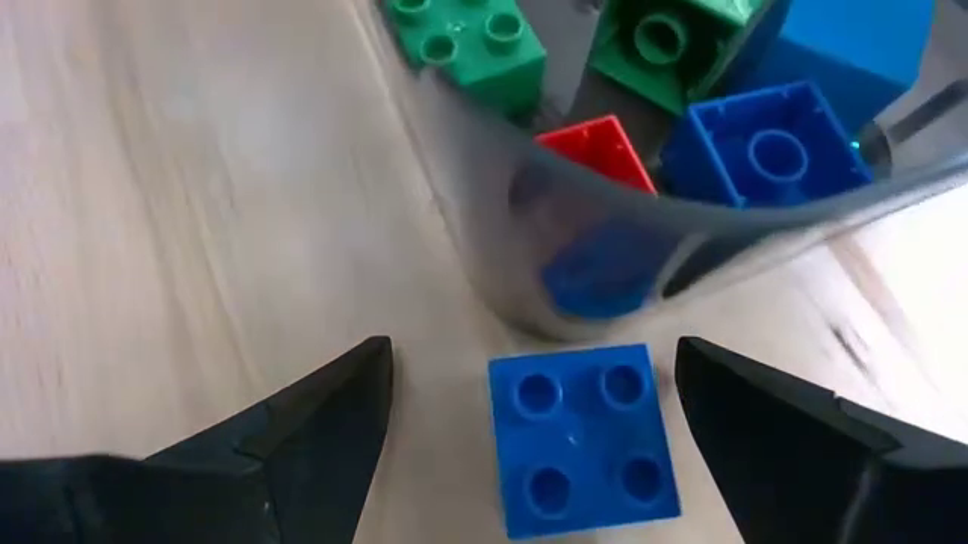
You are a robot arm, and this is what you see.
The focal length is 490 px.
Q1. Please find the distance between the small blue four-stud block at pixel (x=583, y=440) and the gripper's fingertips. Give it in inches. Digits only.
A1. 1

